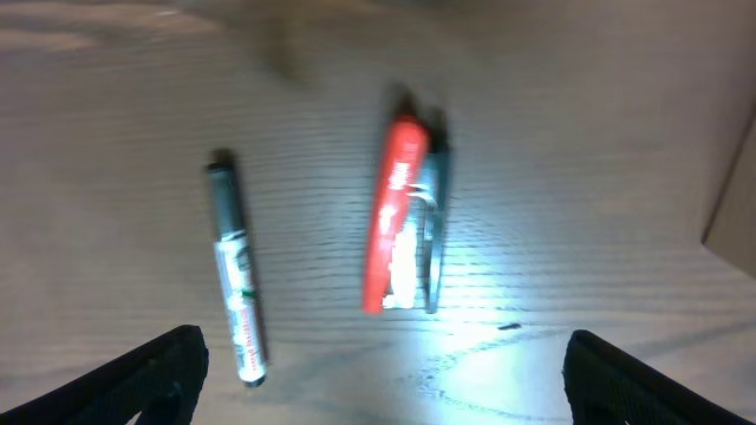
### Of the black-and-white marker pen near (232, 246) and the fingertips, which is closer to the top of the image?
The black-and-white marker pen near (232, 246) is nearer the top of the image than the fingertips.

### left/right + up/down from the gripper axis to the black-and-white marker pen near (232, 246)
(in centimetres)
The in-plane displacement from the gripper axis to the black-and-white marker pen near (232, 246) amounts to 8 cm left and 3 cm down.

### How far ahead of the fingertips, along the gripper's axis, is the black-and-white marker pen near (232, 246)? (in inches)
The remaining forward travel before the fingers are even with the black-and-white marker pen near (232, 246) is 4 in.

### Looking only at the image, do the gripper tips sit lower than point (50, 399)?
No.

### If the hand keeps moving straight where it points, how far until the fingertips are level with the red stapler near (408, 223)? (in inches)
Only counting the approach direction, the red stapler near (408, 223) is forward of the fingertip plane by 4 in.

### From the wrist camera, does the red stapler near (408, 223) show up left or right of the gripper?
Relative to my fingers, the red stapler near (408, 223) is on my right.

